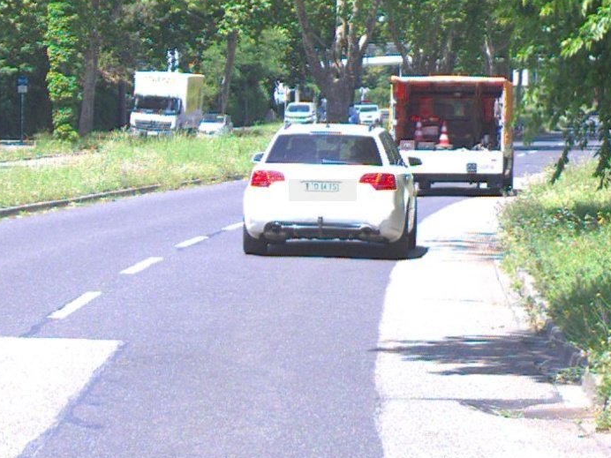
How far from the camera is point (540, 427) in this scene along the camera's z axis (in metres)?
14.5

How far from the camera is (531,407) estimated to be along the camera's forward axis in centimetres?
1571

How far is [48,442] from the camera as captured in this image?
44.8ft

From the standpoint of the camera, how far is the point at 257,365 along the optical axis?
1721cm

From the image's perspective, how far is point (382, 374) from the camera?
17.1 metres

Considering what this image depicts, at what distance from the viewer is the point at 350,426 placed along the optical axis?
1430cm

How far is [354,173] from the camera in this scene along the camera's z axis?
3087 centimetres

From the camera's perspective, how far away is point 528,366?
57.8 ft

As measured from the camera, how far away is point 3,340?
61.1 feet
